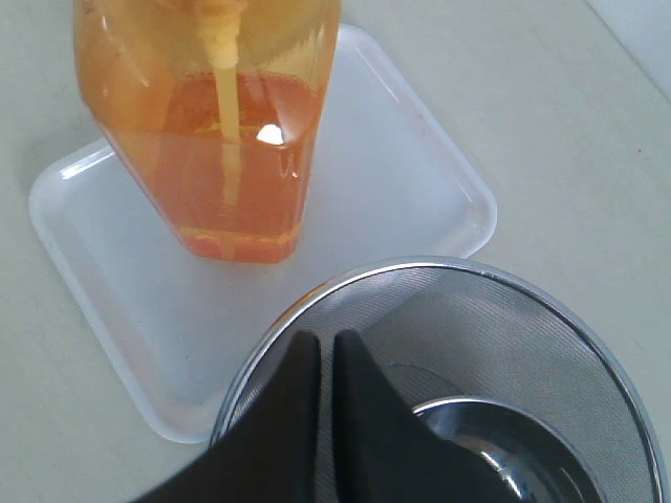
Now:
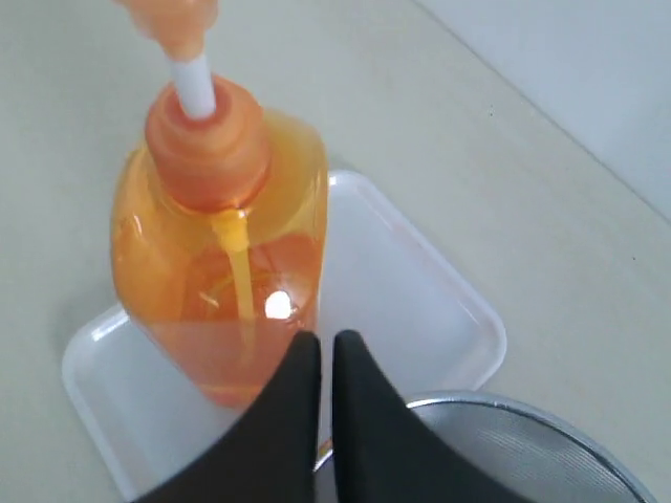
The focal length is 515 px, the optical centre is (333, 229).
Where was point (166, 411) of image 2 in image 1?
[141, 257]
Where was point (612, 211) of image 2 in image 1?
[625, 98]
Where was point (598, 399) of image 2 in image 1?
[577, 283]
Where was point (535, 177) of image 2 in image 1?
[551, 54]
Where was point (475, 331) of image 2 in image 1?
[466, 208]
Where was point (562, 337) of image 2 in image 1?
[552, 221]
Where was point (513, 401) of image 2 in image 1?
[500, 272]
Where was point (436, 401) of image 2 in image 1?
[426, 265]
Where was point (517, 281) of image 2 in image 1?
[515, 161]
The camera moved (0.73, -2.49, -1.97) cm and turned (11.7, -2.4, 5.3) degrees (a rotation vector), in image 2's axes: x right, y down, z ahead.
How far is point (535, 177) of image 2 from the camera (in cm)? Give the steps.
Match in image 1: (551, 54)
Lens distortion: small
Without the rotation = (551, 54) rotated by (-11.7, 2.4, -5.3) degrees = (553, 144)
Disparity in y = 144 - 177 = -33 px
Pixels from centre = 144 - 229 = -85 px
Depth = (focal length * move down - pixels from centre * move ahead) / disparity = (515 * (-2.49) - (-85) * (-1.97)) / (-33) = (-1282.35 - 167.45) / (-33) = -1449.8 / (-33) = 43.9 cm
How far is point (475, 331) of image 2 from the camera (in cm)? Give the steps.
Match in image 1: (466, 208)
Lens distortion: small
Without the rotation = (466, 208) rotated by (-11.7, 2.4, -5.3) degrees = (493, 301)
Disparity in y = 301 - 331 = -30 px
Pixels from centre = 301 - 229 = 72 px
Depth = (focal length * move down - pixels from centre * move ahead) / disparity = (515 * (-2.49) - 72 * (-1.97)) / (-30) = (-1282.35 - (-141.84)) / (-30) = -1140.51 / (-30) = 38.0 cm
